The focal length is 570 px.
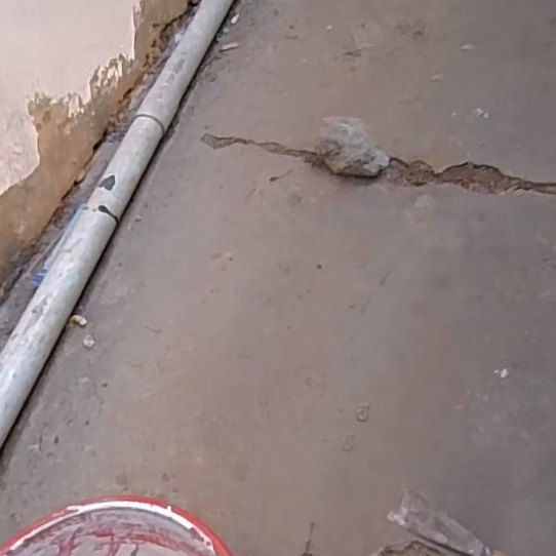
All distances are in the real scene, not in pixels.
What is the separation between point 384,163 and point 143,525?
0.566 m

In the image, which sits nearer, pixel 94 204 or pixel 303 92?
pixel 94 204

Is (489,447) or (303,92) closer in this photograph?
(489,447)

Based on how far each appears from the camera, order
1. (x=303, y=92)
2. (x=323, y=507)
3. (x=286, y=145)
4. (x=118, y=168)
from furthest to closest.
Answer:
(x=303, y=92) → (x=286, y=145) → (x=118, y=168) → (x=323, y=507)

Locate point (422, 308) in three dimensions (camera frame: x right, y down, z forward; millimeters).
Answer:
(180, 38, 715)

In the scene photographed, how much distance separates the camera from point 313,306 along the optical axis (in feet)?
2.419

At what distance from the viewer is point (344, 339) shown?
2.323 feet

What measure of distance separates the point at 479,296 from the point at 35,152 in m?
0.605

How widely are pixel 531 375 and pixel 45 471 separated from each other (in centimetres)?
54.5

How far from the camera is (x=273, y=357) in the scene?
2.248ft

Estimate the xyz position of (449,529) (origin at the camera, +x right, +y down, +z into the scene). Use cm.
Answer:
(16.5, 24.2, 54.8)

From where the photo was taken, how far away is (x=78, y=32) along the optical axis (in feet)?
2.625

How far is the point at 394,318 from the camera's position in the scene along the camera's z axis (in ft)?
2.335

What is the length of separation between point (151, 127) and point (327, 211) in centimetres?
30.2

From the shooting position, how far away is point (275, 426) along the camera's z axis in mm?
637

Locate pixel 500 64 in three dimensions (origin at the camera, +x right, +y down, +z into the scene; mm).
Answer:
(391, -377, 1005)

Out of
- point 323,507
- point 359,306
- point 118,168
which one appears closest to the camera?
point 323,507

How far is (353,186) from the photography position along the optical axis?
835mm

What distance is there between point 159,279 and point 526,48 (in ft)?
2.745

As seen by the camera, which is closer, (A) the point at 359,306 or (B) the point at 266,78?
(A) the point at 359,306

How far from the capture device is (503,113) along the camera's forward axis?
2.979 feet

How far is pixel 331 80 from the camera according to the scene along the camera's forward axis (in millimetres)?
1032

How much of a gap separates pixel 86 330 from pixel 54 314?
1.93 inches
